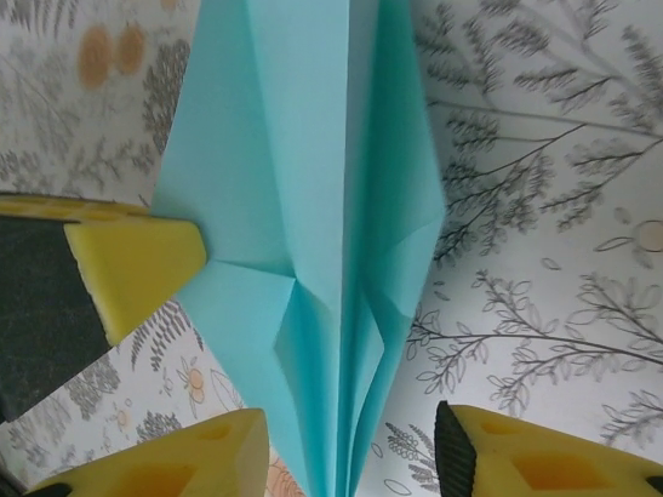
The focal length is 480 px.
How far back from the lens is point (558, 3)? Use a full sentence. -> The scene depth at point (558, 3) is 13.7cm.
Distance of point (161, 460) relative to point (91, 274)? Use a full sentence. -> As the crow flies, point (91, 274) to point (161, 460) is 7.1cm.
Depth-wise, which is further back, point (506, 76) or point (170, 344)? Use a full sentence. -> Of point (506, 76) and point (170, 344), the one sitting further away is point (170, 344).
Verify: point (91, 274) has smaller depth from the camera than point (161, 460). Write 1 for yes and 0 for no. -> 0
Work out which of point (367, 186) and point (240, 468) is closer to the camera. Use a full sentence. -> Of point (367, 186) and point (240, 468), the camera is closer to point (240, 468).
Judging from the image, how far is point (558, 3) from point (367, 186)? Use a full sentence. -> Measured in 3D, the distance from point (558, 3) to point (367, 186) is 7.9cm.
